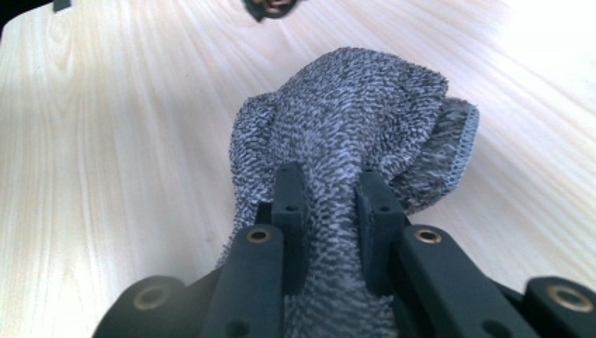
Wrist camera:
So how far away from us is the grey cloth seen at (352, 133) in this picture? Around 9.2 centimetres.
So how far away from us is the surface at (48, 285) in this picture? Around 16.5 centimetres.
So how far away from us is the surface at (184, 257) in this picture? Around 16.0 centimetres.
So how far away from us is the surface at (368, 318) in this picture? Around 7.1 centimetres.
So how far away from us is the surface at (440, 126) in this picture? Around 10.9 centimetres.
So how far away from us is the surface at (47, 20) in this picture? Around 34.6 centimetres.
